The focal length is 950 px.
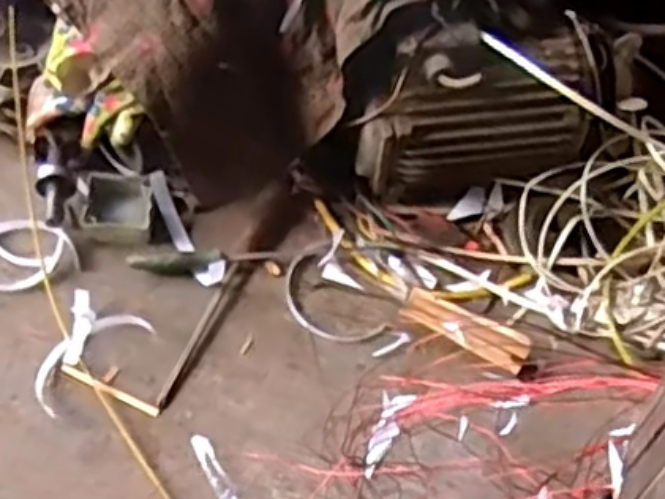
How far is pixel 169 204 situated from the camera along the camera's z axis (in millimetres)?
1042

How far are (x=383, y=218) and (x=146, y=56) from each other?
0.315m

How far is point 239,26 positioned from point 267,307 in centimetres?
28.8

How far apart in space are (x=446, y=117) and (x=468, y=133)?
3.3 centimetres

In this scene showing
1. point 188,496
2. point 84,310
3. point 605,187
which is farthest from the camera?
point 605,187

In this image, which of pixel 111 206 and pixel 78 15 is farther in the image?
pixel 111 206

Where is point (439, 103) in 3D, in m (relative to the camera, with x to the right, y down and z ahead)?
(0.106, -0.144, 0.956)

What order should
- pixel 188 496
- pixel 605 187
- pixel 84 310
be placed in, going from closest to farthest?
pixel 188 496 < pixel 84 310 < pixel 605 187

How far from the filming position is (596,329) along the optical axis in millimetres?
981

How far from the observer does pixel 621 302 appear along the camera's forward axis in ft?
3.249

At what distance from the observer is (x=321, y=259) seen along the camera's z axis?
102.6cm

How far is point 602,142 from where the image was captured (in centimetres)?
105.0

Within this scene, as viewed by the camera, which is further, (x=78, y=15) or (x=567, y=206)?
(x=567, y=206)

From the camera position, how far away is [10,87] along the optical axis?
3.556ft

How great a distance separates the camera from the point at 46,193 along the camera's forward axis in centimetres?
100.7

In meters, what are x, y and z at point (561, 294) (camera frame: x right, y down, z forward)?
(0.238, 0.048, 0.995)

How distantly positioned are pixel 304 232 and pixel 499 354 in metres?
0.252

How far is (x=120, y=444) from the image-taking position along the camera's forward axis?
2.940ft

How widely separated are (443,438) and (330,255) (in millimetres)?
236

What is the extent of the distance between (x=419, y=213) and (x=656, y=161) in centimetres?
26.3

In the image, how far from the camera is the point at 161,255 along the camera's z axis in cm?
100.7

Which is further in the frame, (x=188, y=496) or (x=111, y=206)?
(x=111, y=206)

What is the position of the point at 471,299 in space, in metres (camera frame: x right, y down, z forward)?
(0.148, 0.054, 1.018)
